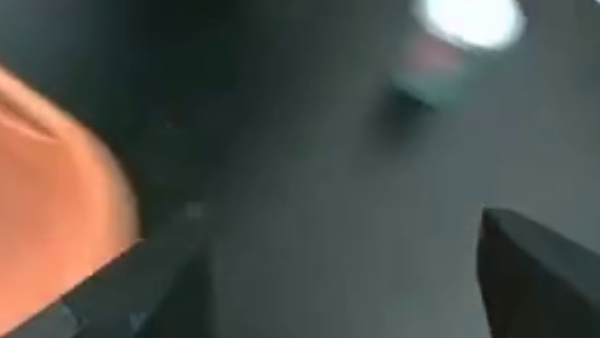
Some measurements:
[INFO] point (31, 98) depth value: 21.9 cm.
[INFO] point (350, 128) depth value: 29.8 cm.
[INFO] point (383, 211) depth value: 29.0 cm.
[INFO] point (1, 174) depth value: 27.4 cm.
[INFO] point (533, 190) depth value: 29.9 cm.
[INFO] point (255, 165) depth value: 28.9 cm.
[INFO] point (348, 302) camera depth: 27.8 cm.
